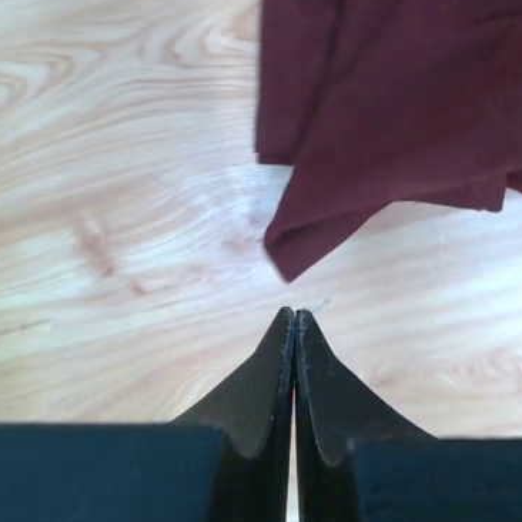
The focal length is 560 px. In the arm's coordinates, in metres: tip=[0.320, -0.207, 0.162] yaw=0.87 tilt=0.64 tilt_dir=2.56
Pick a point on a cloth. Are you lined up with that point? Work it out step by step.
Cloth: pixel (462, 52)
Spot straight below the gripper: (321, 226)
Offset right in the image ≈ 0.065 m
Offset up in the image ≈ 0.085 m
Image right, in the arm's axes = (cos(yaw), sin(yaw)) = (cos(0.87), sin(0.87)) = (0.645, 0.764)
Image up, in the arm's axes = (-sin(yaw), cos(yaw)) = (-0.764, 0.645)
Move = offset right × image right + offset up × image up = 0.065 × (0.645, 0.764) + 0.085 × (-0.764, 0.645) = (-0.023, 0.104) m
Goal = tip + move = (0.320, -0.207) + (-0.023, 0.104) = (0.297, -0.103) m
Distance to move = √((-0.023)² + 0.104²) = 0.107 m
Lined up (within 0.02 m)? 0.107 ≥ 0.02, so no
